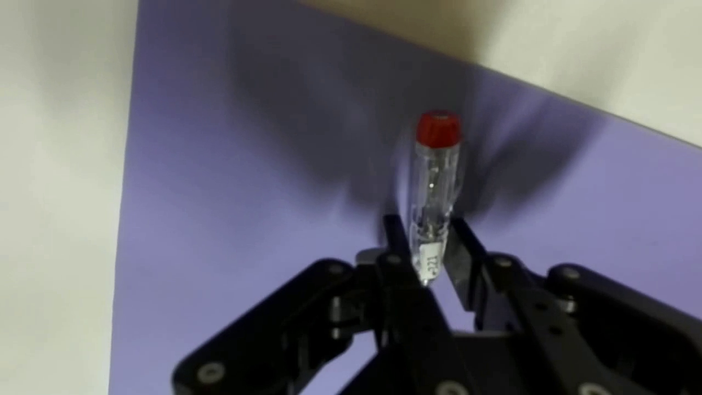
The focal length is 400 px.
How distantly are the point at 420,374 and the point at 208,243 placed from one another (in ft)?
0.450

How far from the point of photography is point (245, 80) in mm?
149

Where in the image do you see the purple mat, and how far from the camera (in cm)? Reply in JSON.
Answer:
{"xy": [219, 247], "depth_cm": 18.6}

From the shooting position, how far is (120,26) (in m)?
0.142

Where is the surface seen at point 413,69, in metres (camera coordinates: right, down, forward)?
(0.022, -0.047, 0.145)

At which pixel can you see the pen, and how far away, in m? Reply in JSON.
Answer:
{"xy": [432, 180], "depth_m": 0.150}

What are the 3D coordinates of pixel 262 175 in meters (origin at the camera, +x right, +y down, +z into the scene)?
(-0.038, -0.010, 0.168)

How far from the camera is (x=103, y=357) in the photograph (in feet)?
0.733

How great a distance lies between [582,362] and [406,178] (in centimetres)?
10.0

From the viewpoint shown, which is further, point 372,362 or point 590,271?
point 590,271

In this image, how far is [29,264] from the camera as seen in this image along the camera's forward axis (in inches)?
7.62

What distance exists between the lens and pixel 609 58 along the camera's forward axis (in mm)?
139

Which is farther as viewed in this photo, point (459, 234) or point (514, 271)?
point (459, 234)

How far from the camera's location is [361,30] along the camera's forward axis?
0.140 meters

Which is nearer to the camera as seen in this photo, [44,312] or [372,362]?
[372,362]

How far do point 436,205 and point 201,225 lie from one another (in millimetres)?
104

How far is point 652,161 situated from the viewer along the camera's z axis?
15.7 cm

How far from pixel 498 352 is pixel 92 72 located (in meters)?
0.165

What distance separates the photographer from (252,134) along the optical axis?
15.9 centimetres
